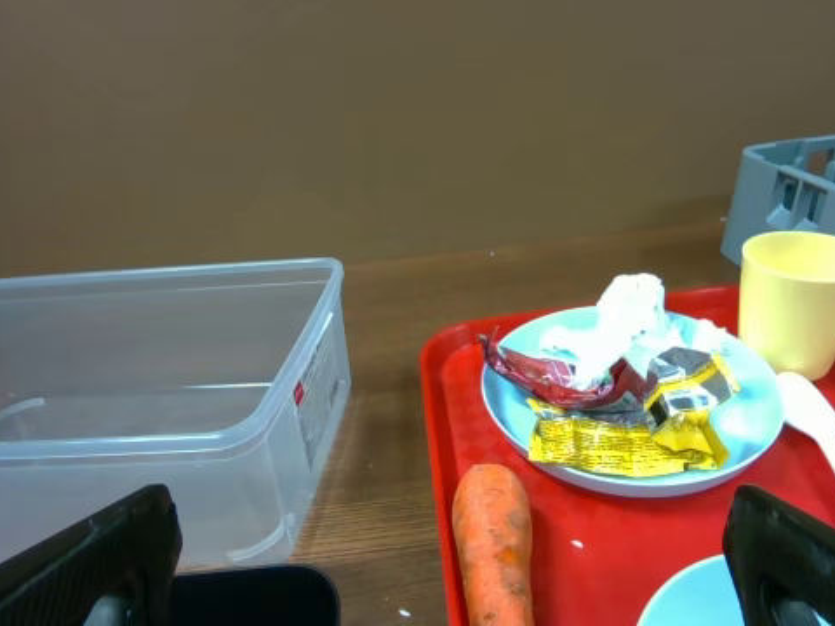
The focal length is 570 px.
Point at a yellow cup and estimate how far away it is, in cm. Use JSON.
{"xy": [801, 322], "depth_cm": 34.3}
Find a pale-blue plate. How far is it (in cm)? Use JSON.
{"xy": [747, 418], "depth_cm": 32.9}
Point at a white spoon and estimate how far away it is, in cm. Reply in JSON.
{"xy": [809, 414], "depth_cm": 32.7}
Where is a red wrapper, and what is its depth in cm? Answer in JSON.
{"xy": [538, 374], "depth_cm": 35.4}
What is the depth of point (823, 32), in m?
0.563
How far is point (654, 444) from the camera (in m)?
0.313
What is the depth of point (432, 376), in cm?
40.4
